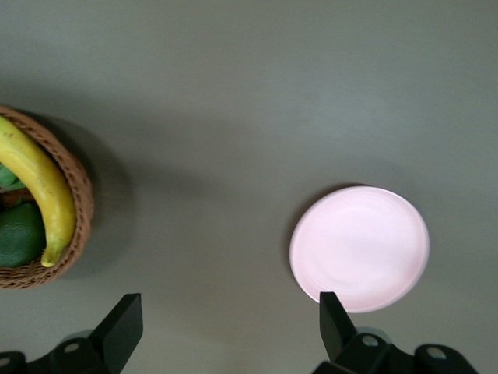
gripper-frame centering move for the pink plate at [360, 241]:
0.176m right / 0.052m down.
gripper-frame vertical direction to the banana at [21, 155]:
Up.
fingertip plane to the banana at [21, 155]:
0.196m.
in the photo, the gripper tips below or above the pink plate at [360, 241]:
Below.
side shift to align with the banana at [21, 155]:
0.255m left.
